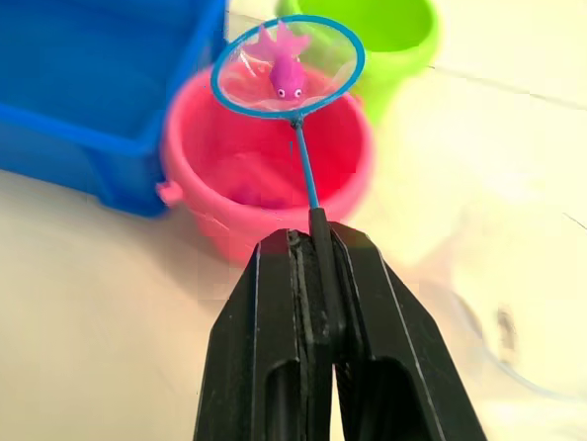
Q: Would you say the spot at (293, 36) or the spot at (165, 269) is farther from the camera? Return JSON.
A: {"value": "spot at (165, 269)"}
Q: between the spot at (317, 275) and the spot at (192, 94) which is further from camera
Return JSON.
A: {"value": "spot at (192, 94)"}
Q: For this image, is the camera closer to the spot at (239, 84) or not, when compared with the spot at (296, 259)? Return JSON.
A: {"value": false}
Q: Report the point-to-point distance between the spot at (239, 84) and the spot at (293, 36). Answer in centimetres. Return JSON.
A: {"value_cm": 3.5}
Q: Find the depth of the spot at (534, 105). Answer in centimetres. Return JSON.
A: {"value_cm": 40.1}
